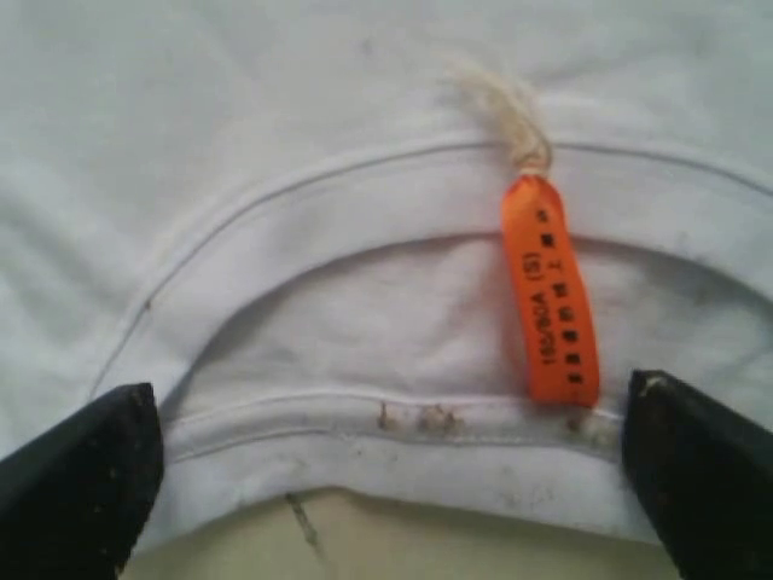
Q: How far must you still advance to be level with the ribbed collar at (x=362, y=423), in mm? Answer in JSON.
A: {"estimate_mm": 13}
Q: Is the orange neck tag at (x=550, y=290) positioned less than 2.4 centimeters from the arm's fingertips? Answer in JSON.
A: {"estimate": false}
